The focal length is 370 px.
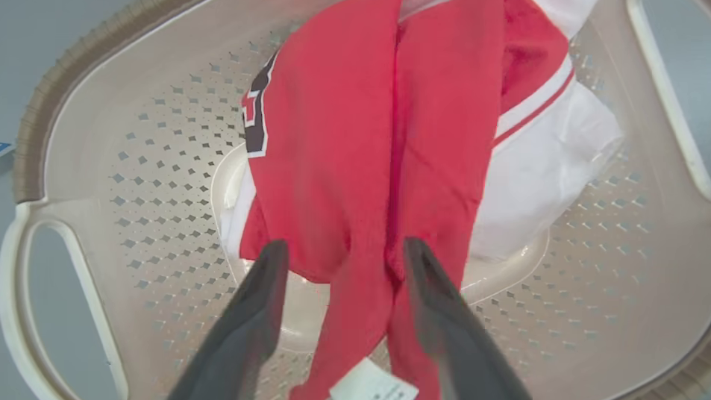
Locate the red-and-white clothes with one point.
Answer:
(342, 148)

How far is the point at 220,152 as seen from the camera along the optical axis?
243 mm

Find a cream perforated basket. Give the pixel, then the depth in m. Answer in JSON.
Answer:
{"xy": [655, 296], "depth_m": 0.161}

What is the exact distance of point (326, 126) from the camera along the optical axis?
0.162 meters

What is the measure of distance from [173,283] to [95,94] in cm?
10.3

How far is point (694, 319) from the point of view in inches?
5.50

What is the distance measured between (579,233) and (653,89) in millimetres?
87

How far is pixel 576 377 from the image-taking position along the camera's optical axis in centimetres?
14.7

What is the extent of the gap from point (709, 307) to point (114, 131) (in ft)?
0.889

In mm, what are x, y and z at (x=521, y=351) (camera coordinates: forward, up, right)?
(174, -71, 77)

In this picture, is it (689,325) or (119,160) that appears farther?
(119,160)

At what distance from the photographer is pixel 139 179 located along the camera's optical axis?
19.5 centimetres

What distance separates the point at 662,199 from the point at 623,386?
0.304 feet

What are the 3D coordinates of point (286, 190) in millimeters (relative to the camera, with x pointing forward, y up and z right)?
(177, 4, -34)

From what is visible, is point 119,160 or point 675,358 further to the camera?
point 119,160

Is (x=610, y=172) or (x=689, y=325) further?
(x=610, y=172)

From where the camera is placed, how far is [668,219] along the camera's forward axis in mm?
171

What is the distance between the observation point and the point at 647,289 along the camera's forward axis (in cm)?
16.7

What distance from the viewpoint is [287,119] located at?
0.592 feet
